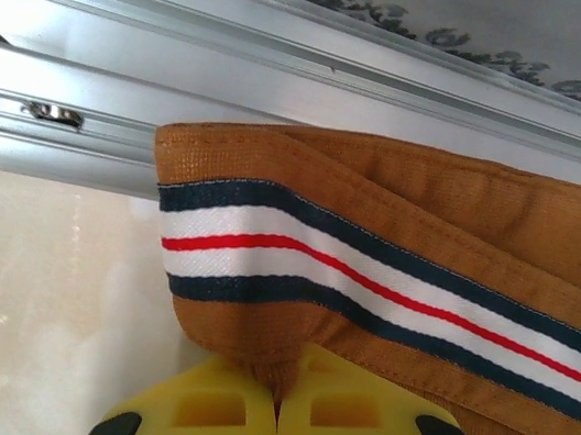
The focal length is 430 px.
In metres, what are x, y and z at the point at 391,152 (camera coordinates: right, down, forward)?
(0.029, -0.019, 0.125)

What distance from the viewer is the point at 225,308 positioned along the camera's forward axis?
0.263 ft

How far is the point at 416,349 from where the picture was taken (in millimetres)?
124

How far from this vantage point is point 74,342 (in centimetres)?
8.6

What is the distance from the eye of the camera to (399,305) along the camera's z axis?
122 millimetres

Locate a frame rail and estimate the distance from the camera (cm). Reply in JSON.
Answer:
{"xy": [262, 41], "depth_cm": 13.8}

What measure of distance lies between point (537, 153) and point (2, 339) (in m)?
0.182

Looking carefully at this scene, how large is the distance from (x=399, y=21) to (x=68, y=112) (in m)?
0.104

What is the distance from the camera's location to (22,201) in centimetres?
8.1

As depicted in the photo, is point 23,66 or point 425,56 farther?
point 425,56

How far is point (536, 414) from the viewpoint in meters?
0.136

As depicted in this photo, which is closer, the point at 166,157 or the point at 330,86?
the point at 166,157

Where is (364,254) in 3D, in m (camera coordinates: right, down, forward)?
(0.020, 0.010, 0.116)

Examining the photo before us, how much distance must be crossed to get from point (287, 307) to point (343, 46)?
0.098 metres

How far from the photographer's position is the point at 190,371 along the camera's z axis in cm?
7.8

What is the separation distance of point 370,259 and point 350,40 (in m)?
0.076

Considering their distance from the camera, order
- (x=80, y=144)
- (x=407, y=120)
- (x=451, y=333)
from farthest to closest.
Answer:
(x=407, y=120) → (x=451, y=333) → (x=80, y=144)

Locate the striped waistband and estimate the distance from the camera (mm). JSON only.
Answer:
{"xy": [371, 285], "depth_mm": 117}

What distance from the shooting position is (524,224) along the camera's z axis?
5.59 inches
